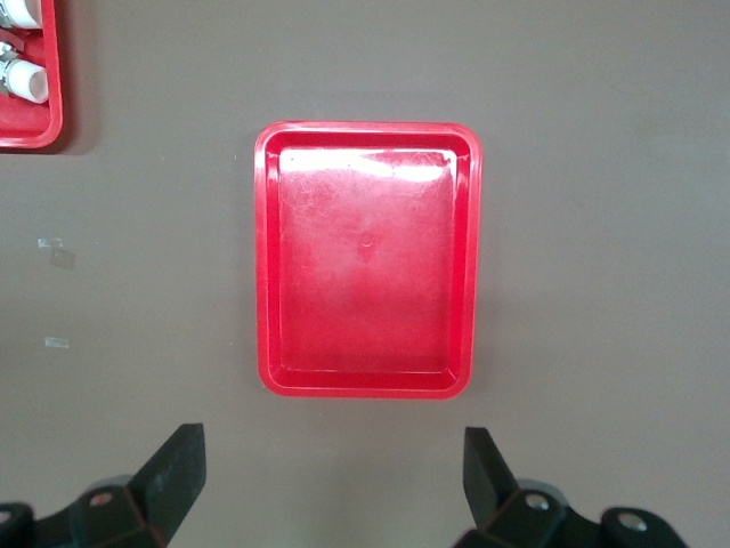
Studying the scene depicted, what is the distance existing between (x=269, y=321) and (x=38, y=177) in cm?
34.2

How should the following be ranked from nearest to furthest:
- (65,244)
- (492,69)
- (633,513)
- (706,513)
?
(633,513), (492,69), (65,244), (706,513)

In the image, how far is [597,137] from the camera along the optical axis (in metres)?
0.530

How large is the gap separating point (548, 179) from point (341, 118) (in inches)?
10.32

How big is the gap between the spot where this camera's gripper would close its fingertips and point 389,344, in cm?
40.5

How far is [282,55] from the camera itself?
0.521 meters

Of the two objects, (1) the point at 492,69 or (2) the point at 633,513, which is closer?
(2) the point at 633,513

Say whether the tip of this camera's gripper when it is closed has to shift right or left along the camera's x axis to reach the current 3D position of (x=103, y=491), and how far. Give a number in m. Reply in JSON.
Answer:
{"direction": "left", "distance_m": 0.055}

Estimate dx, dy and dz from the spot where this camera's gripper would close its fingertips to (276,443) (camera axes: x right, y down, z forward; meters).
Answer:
(-0.112, 0.165, 0.425)

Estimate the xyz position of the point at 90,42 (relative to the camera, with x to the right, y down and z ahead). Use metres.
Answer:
(-0.331, -0.278, 0.522)

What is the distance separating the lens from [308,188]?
21.31 inches

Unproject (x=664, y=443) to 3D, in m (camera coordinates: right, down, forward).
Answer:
(0.395, 0.223, 0.583)

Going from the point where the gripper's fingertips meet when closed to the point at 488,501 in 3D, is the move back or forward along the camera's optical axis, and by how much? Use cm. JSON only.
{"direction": "back", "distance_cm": 4.5}

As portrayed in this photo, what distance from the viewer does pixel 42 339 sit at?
0.573 meters

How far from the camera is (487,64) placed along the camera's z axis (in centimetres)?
52.0

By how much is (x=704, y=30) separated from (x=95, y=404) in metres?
0.888

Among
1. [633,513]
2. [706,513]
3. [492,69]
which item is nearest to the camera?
[633,513]

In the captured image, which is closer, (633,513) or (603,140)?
(633,513)

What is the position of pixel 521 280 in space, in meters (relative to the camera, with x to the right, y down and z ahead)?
(0.194, 0.006, 0.555)

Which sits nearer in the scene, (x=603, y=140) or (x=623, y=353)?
(x=603, y=140)

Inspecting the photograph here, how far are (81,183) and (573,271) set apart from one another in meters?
0.625

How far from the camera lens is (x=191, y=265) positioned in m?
0.558

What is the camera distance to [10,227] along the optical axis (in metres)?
0.554

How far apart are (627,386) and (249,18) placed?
2.162 ft

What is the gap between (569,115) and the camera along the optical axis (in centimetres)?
52.7

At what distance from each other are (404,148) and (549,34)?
0.704ft

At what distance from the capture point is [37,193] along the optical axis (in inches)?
21.55
